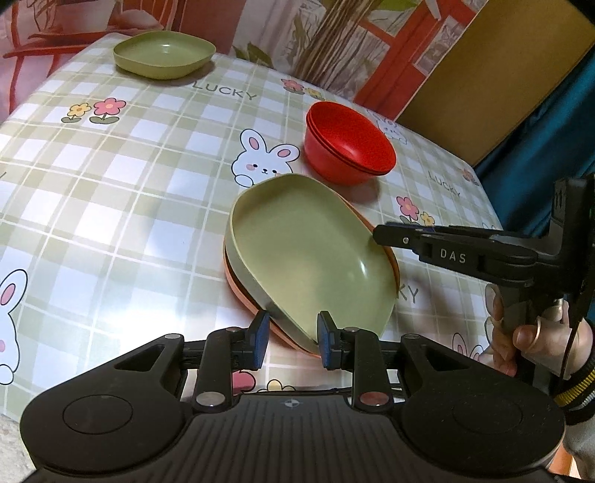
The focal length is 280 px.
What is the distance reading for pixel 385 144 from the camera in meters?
0.309

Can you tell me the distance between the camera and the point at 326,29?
1.245 feet

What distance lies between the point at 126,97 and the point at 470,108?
0.649 meters

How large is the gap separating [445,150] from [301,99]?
388 millimetres

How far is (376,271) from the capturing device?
23.1 cm

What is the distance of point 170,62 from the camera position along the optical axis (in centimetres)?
31.2

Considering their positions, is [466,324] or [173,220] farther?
[466,324]

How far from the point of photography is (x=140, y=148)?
0.226 m

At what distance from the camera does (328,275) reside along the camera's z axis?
220mm

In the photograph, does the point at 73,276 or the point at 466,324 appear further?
the point at 466,324

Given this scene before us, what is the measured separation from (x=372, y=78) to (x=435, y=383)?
563 mm

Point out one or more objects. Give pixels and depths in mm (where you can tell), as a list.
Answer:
- green plate (308, 252): 219 mm
- stacked red bowls (347, 152)
- orange plate (238, 288)
- table (112, 193): 195 mm
- small green dish (163, 53): 317 mm

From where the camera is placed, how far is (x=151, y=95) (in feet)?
0.877

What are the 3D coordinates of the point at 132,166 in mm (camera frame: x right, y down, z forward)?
(-146, -79, 214)

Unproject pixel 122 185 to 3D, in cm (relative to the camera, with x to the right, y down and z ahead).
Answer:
(-14.5, -5.8, 20.2)

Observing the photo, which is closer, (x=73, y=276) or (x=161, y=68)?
(x=73, y=276)

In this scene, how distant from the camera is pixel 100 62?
26.5 cm

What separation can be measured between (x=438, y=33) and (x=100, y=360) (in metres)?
0.643
